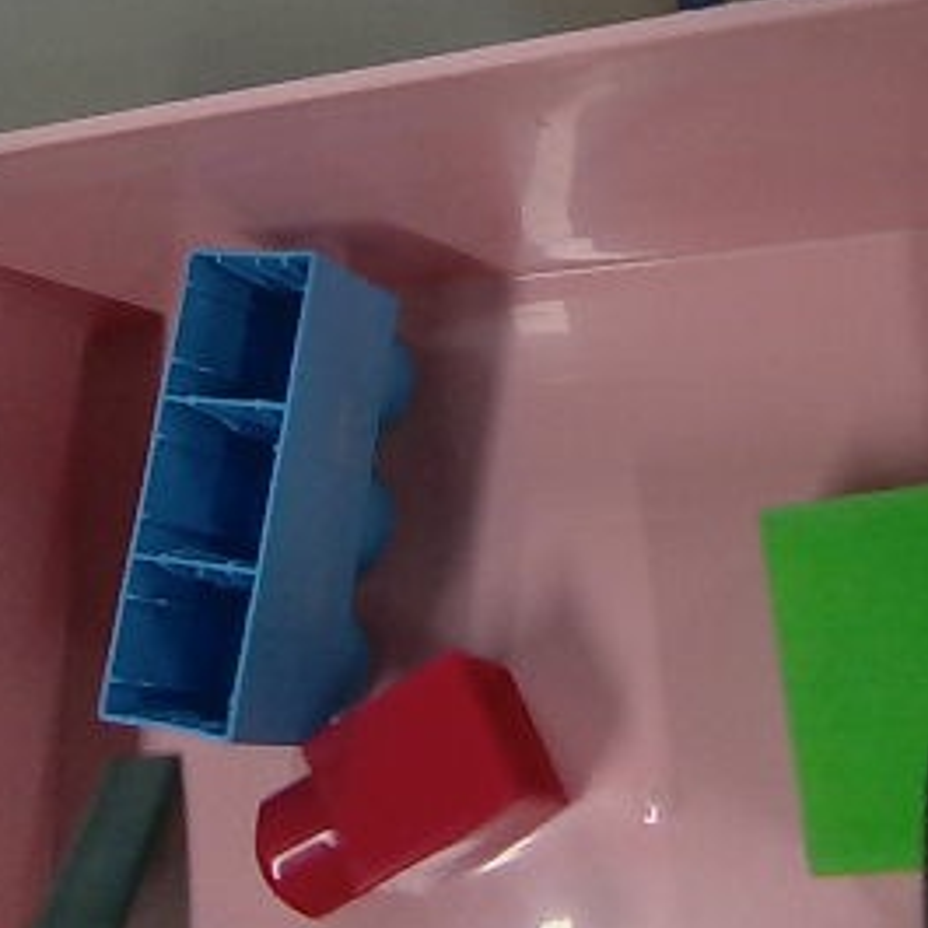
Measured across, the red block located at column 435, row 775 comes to 0.033m.
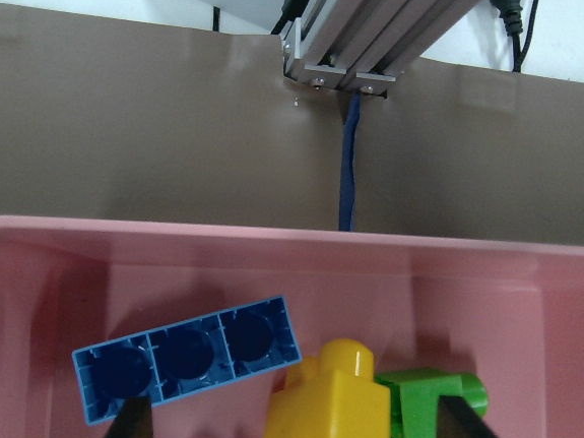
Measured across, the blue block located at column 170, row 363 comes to 0.033m.
